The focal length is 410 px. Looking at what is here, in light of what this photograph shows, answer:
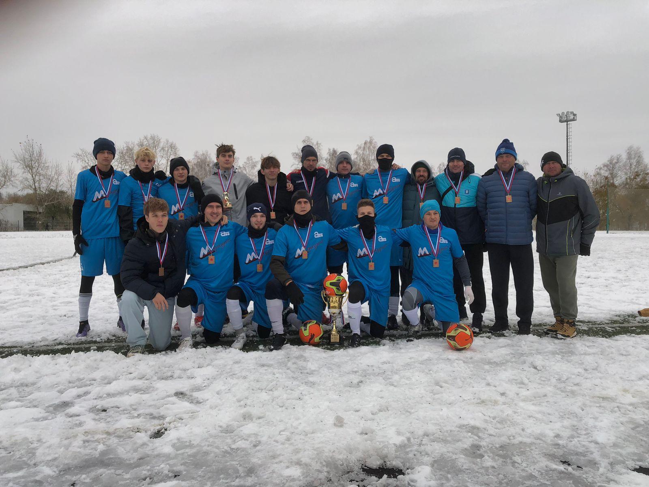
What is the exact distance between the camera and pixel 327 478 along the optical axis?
2.20 metres

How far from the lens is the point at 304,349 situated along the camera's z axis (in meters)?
4.30

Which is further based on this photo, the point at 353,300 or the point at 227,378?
the point at 353,300

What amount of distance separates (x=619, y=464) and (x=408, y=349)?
6.86ft

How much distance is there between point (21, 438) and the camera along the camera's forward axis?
2602mm

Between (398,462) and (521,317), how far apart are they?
10.7ft

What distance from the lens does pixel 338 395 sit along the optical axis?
3174 millimetres

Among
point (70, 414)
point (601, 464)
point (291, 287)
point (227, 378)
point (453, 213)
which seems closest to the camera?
point (601, 464)

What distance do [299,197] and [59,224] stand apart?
164 ft

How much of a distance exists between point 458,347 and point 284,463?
2438mm

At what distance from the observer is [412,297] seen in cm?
475

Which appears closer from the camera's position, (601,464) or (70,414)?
(601,464)

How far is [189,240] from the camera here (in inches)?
191

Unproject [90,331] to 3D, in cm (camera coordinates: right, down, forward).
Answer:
(-291, 109, 514)

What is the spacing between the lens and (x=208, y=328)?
15.1 ft

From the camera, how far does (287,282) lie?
452 centimetres

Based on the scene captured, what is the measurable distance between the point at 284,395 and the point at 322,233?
86.8 inches

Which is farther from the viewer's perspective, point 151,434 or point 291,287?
point 291,287

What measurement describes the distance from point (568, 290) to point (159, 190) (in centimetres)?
514

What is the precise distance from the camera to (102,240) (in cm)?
504

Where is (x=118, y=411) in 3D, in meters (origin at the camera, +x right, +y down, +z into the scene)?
(-1.48, 1.21, 2.97)

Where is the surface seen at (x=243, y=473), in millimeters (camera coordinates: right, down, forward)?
(-443, 1250, 2248)

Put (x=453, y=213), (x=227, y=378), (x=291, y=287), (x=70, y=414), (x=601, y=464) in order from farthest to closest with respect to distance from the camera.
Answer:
(x=453, y=213) → (x=291, y=287) → (x=227, y=378) → (x=70, y=414) → (x=601, y=464)
